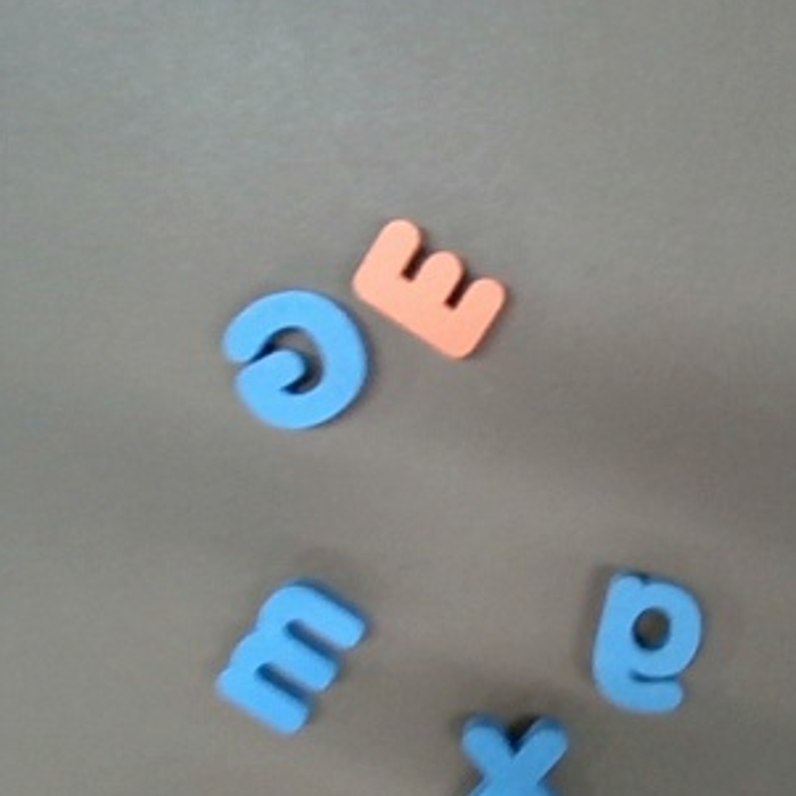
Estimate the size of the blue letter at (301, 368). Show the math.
True span ≈ 3.1 cm
Edges: (277, 295), (320, 423)
Apparent span = √((320 - 277)² + (423 - 295)²) = 135 px
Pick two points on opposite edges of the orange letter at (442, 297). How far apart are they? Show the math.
True span ≈ 3.2 cm
Edges: (372, 251), (488, 328)
Apparent span = √((488 - 372)² + (328 - 251)²) = 139 px
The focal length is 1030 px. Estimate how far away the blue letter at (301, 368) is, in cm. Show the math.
Depth = focal length · true span / apparent span = 1030 · 3.1 / 135 = 23.7 cm
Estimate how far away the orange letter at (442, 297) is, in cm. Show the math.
Depth = focal length · true span / apparent span = 1030 · 3.2 / 139 = 23.7 cm
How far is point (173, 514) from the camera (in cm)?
25.6
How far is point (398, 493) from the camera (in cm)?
25.3
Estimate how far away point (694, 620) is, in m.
0.251
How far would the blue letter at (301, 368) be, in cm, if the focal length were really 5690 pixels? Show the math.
Depth = focal length · true span / apparent span = 5690 · 3.1 / 135 = 130.7 cm
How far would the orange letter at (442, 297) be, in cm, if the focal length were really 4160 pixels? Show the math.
Depth = focal length · true span / apparent span = 4160 · 3.2 / 139 = 95.8 cm
